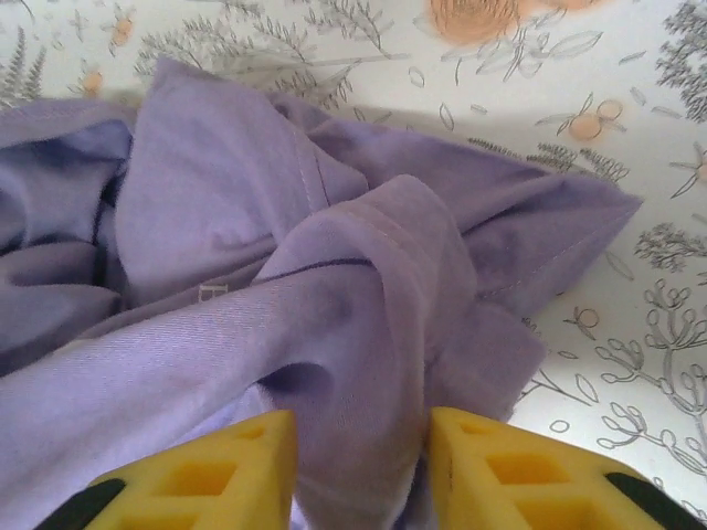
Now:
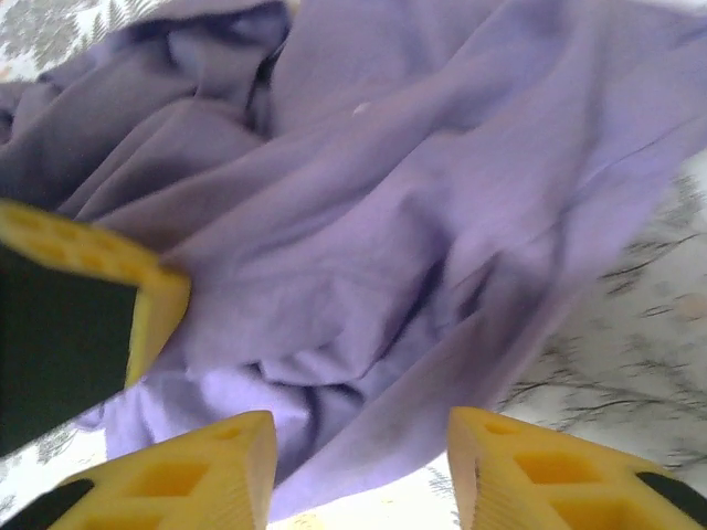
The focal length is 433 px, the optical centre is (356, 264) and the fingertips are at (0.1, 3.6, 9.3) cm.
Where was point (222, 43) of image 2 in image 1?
[52, 171]
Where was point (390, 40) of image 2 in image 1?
[232, 195]
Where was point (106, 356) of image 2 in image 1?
out of view
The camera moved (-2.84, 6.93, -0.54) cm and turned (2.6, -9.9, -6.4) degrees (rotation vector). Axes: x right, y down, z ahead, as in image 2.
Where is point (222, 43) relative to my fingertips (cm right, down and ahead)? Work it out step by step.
Match in image 1: (52, 171)
Lens distortion: small
Without the rotation = (52, 171) rotated by (-2.6, 9.9, 6.4) degrees = (164, 173)
Shift in y = 173 - 43 = 130 px
Pixels from centre = 173 - 264 = -91 px
Depth = (focal length · move down - pixels from centre · move ahead) / shift = (433 · 6.93 - (-91) · (-0.54)) / 130 = (3000.69 - 49.14) / 130 = 2951.55 / 130 = 22.7 cm
Right of the camera = (x - centre x) · depth / focal length = (222 - 356) · 22.7 / 433 = -7.0 cm
Down from the camera = (y - centre y) · depth / focal length = (43 - 264) · 22.7 / 433 = -11.6 cm
Offset = (right, down, depth) - fingertips = (-7.0, -11.6, 22.7) - (0.1, 3.6, 9.3) = (-7.1, -15.2, 13.4) cm
Would closing now pinch that exact spot? no
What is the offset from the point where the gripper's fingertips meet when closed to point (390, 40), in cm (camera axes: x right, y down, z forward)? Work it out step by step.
Match in image 1: (232, 195)
Lens distortion: small
Without the rotation = (232, 195) rotated by (-2.6, 9.9, 6.4) degrees = (317, 208)
Shift in y = 208 - 40 = 168 px
Pixels from centre = 208 - 264 = -56 px
Depth = (focal length · move down - pixels from centre · move ahead) / shift = (433 · 6.93 - (-56) · (-0.54)) / 168 = (3000.69 - 30.24) / 168 = 2970.45 / 168 = 17.7 cm
Right of the camera = (x - centre x) · depth / focal length = (390 - 356) · 17.7 / 433 = 1.4 cm
Down from the camera = (y - centre y) · depth / focal length = (40 - 264) · 17.7 / 433 = -9.2 cm
Offset = (right, down, depth) - fingertips = (1.4, -9.2, 17.7) - (0.1, 3.6, 9.3) = (1.3, -12.8, 8.4) cm
Would closing now pinch that exact spot? no
